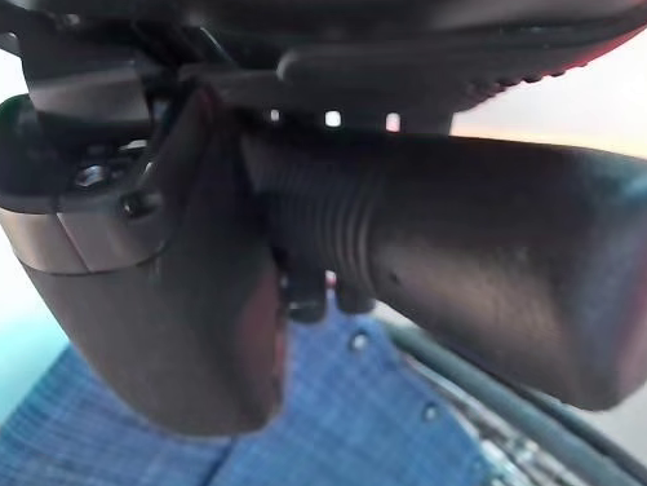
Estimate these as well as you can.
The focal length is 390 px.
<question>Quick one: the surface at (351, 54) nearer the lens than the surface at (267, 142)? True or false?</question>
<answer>True.</answer>
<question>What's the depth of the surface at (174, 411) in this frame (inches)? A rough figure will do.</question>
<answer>~3 in.</answer>
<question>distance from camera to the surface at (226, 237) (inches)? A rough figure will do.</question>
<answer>~3 in.</answer>
